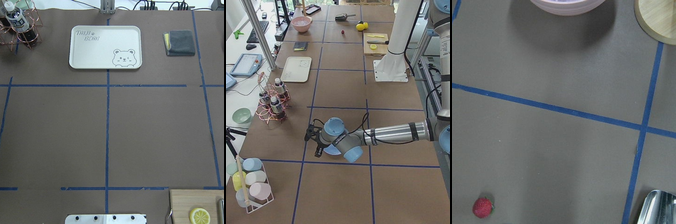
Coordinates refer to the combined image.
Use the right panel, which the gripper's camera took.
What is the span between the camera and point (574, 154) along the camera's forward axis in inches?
14.75

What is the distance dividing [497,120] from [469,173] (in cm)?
10.7

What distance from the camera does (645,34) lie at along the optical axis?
1.287 feet

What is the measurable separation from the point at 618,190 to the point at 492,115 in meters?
0.26

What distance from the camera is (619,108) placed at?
379 millimetres

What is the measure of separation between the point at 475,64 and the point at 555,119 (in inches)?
7.39

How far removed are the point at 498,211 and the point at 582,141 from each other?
0.19m

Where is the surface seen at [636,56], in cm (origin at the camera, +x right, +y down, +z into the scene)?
(13.0, -10.0, 38.9)

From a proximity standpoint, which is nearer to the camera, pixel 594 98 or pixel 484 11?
pixel 594 98

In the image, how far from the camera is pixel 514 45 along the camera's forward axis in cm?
40.8

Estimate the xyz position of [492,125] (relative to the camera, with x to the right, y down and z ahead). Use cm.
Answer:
(-13.1, 2.4, 39.1)

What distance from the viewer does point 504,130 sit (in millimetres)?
389

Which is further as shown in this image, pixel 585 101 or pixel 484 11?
pixel 484 11

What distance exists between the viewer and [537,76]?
397 millimetres

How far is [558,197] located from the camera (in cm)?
36.8

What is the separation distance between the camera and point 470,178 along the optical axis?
0.38 metres
